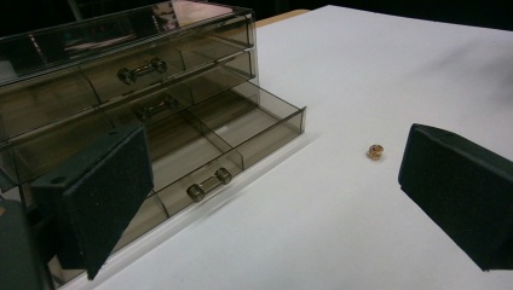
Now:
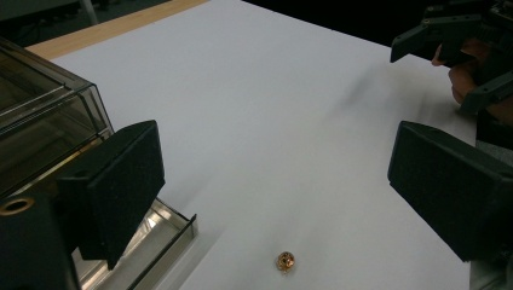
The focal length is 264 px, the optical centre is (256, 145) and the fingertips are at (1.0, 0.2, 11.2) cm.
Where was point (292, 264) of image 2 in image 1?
[381, 153]
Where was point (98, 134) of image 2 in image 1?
[244, 50]
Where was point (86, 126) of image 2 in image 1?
[237, 45]
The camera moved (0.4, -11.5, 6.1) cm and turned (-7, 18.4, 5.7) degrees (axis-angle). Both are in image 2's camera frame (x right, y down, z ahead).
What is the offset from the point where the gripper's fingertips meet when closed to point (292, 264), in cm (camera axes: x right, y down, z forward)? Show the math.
In image 1: (381, 153)
Lens distortion: small
With the camera's turn undone = (381, 153) rotated by (7, -18.4, -5.7) degrees = (287, 114)
Shift in y = 114 - 264 = -150 px
Pixels from centre = 114 - 145 = -31 px
Depth = (focal length * move down - pixels from centre * move ahead) / shift = (264 * (-11.5) - (-31) * 6.1) / (-150) = (-3036 - (-189.1)) / (-150) = -2846.9 / (-150) = 19.0 cm
Right of the camera = (x - centre x) * depth / focal length = (292 - 256) * 19.0 / 264 = 2.6 cm
Down from the camera = (y - centre y) * depth / focal length = (264 - 145) * 19.0 / 264 = 8.6 cm
From the fingertips = (right, down, depth) - fingertips = (2.6, 8.6, 19.0) - (1.0, 0.2, 11.2) = (1.6, 8.4, 7.8) cm
If I closed now, would that point be between the fingertips? no
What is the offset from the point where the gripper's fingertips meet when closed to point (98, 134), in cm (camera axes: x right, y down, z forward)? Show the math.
In image 1: (244, 50)
Lens distortion: small
With the camera's turn undone = (244, 50) rotated by (7, -18.4, -5.7) degrees = (138, 9)
Shift in y = 9 - 134 = -125 px
Pixels from centre = 9 - 145 = -136 px
Depth = (focal length * move down - pixels from centre * move ahead) / shift = (264 * (-11.5) - (-136) * 6.1) / (-125) = (-3036 - (-829.6)) / (-125) = -2206.4 / (-125) = 17.7 cm
Right of the camera = (x - centre x) * depth / focal length = (98 - 256) * 17.7 / 264 = -10.6 cm
Down from the camera = (y - centre y) * depth / focal length = (134 - 145) * 17.7 / 264 = -0.7 cm
From the fingertips = (right, down, depth) - fingertips = (-10.6, -0.7, 17.7) - (1.0, 0.2, 11.2) = (-11.6, -0.9, 6.5) cm
If I closed now, would that point be between the fingertips? no
